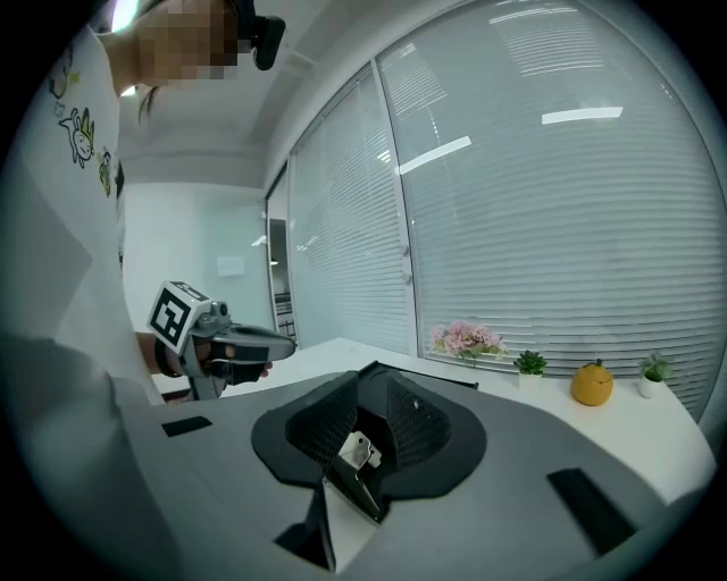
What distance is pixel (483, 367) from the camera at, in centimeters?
The camera is 39.0cm from pixel (483, 367).

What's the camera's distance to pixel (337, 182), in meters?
Pixel (337, 182) sits about 0.831m away.

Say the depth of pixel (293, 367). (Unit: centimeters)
Its depth is about 54.9cm.

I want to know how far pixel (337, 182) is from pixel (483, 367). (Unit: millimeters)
roughly 1017mm

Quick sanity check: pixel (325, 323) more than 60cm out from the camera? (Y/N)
Y

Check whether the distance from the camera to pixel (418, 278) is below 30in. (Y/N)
Y

